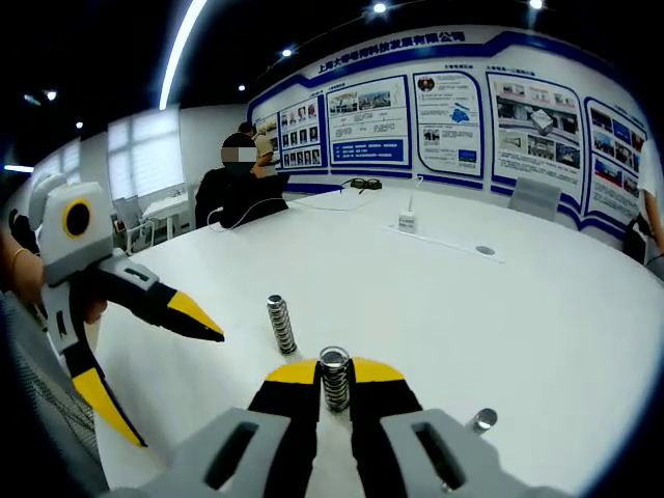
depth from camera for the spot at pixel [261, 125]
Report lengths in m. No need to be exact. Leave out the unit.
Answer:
3.6
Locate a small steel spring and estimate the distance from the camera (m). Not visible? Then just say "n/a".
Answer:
[332, 389], 0.1 metres
